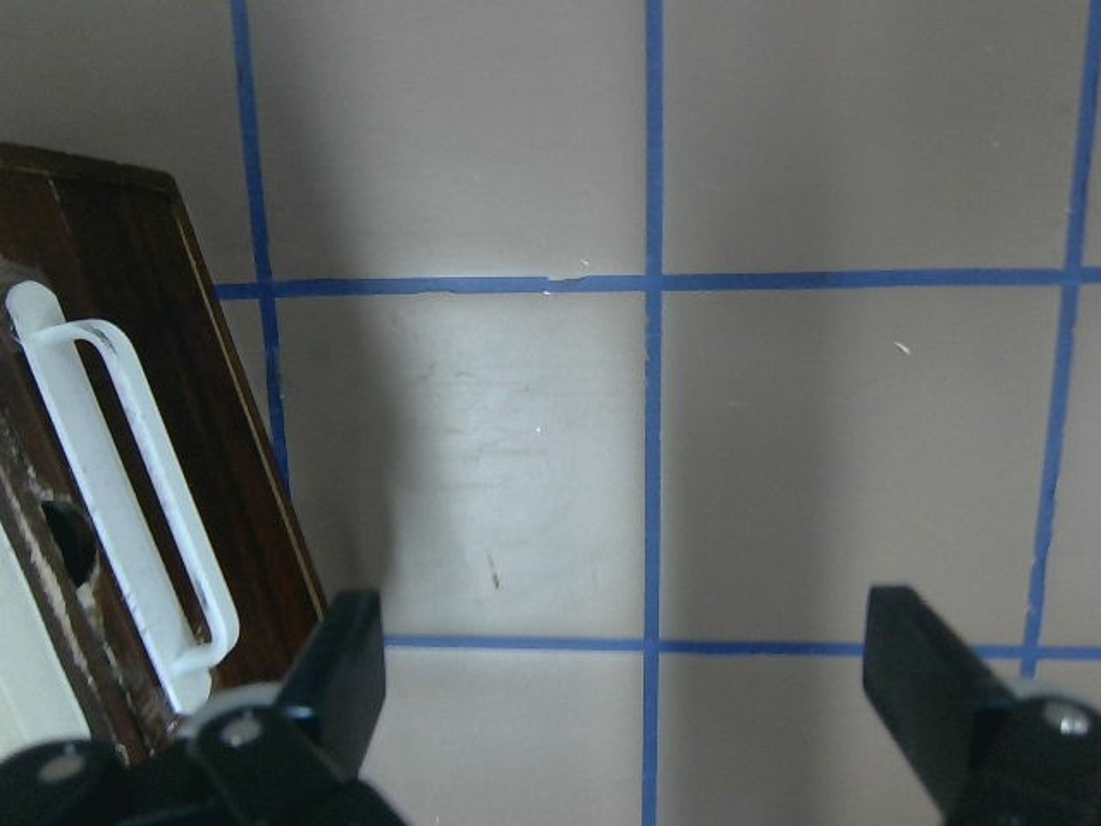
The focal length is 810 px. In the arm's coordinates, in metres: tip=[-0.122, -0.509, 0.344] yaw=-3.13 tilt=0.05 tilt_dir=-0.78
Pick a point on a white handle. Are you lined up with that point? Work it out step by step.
White handle: at (47, 336)
Where the gripper would land: (614, 378)
Error right in the picture ~ -0.236 m
Error up in the picture ~ 0.043 m
Picture right, in the arm's axes = (cos(yaw), sin(yaw)) = (cos(-3.13), sin(-3.13)) = (-1.000, -0.012)
Picture up, in the arm's axes = (-sin(yaw), cos(yaw)) = (0.012, -1.000)
Move = error right * picture right + error up * picture up = -0.236 * (-1.000, -0.012) + 0.043 * (0.012, -1.000) = (0.237, -0.040) m
Goal = tip + move = (-0.122, -0.509) + (0.237, -0.040) = (0.115, -0.549) m
Distance to move = sqrt(0.237**2 + (-0.040)**2) = 0.240 m
Lined up (within 0.02 m)? 0.240 >= 0.02, so no
